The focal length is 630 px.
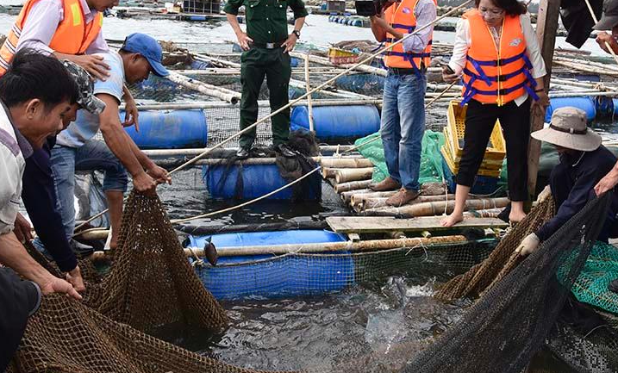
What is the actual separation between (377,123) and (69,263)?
8.32 m

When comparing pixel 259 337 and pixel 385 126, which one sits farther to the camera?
pixel 385 126

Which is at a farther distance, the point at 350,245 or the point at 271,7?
the point at 271,7

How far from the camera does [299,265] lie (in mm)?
5401

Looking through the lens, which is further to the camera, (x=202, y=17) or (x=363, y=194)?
(x=202, y=17)

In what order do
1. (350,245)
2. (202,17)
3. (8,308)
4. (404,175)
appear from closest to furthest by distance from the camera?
(8,308)
(350,245)
(404,175)
(202,17)

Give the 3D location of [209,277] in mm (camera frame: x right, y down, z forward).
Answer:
(-809, 748, 5212)

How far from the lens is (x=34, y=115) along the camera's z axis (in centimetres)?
267

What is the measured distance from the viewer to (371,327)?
195 inches

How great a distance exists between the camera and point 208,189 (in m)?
8.22

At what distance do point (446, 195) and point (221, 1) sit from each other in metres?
49.2

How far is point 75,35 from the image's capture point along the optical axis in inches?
174

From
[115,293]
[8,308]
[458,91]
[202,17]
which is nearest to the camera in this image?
[8,308]

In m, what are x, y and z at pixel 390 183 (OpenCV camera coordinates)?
(0.92, -0.04, 7.09)

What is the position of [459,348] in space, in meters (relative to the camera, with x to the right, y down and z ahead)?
(0.73, 0.79, 3.03)

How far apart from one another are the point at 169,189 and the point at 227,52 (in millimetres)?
16756

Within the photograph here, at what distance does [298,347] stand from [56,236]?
1.88m

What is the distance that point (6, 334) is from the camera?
2222 millimetres

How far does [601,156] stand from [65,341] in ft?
12.2

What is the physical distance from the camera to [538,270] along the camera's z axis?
350 centimetres

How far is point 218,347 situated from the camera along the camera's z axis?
4655mm

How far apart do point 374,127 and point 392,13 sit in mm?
5014

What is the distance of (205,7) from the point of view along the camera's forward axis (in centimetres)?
4800
